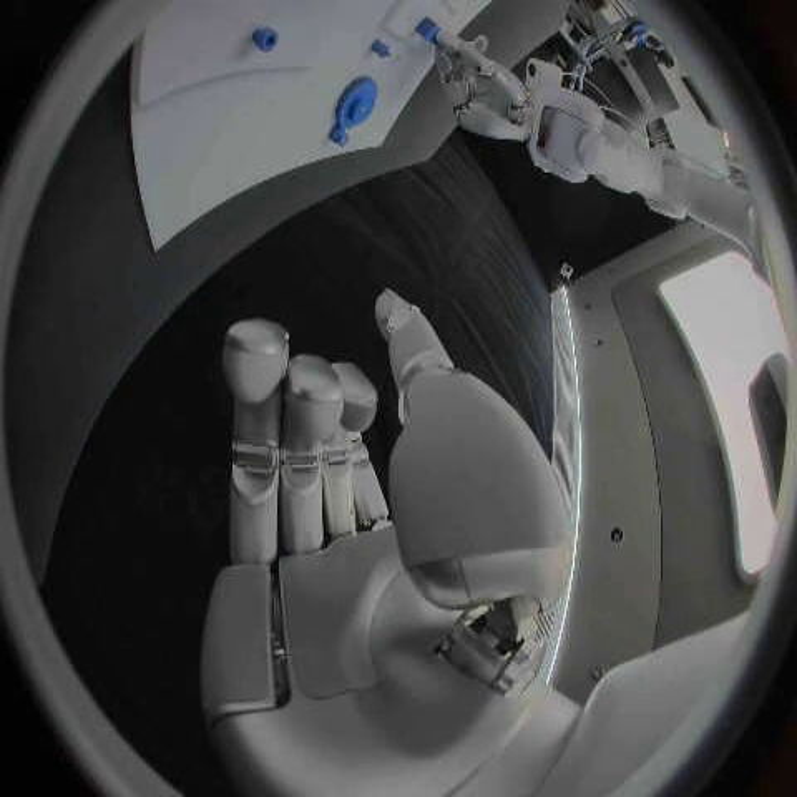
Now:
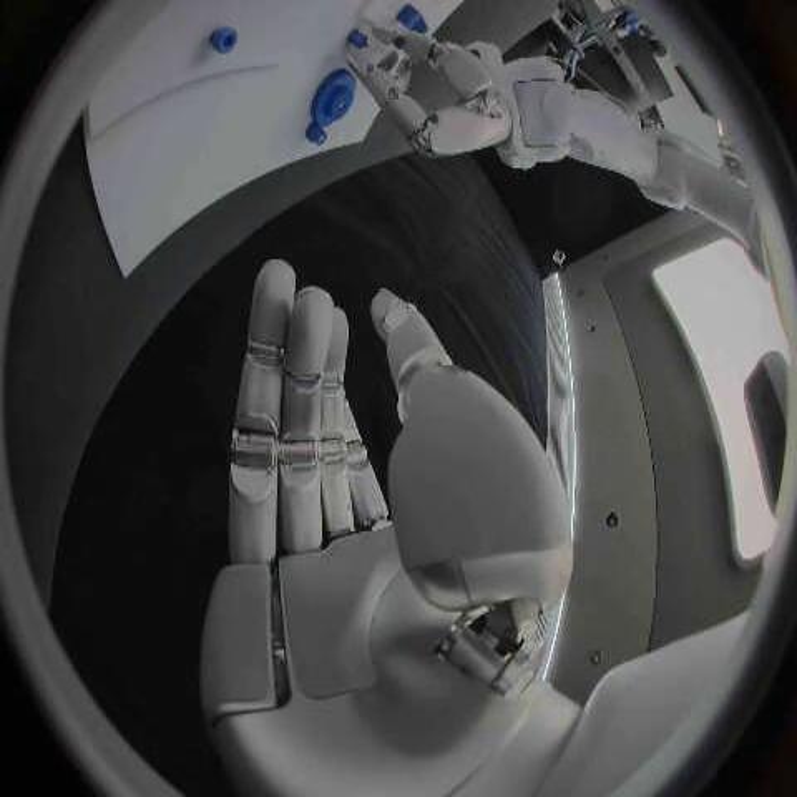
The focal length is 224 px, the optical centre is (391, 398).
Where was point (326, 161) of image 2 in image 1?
[347, 163]
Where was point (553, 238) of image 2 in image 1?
[561, 252]
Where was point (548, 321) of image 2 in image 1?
[556, 334]
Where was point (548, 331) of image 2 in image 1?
[556, 344]
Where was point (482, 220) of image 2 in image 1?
[491, 233]
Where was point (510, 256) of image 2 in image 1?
[518, 269]
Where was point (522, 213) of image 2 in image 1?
[530, 227]
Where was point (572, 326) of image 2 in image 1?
[578, 339]
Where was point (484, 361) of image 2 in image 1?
[491, 371]
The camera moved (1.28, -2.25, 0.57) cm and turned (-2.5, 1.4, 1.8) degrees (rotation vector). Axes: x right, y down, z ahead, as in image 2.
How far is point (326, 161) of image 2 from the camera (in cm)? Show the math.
Match in image 1: (347, 163)
Lens distortion: too large to triangulate
Depth ≈ 27.3 cm
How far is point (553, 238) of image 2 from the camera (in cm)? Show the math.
Match in image 1: (561, 252)
Lens distortion: too large to triangulate
Depth ≈ 206.2 cm
